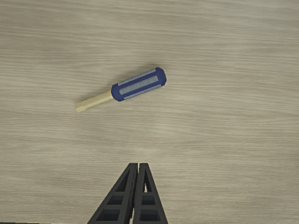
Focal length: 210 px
Cam view up-or-down from the gripper axis for the screwdriver = Up.
fingertip plane to the screwdriver = 0.081 meters.
the screwdriver left or right of hand = Left.
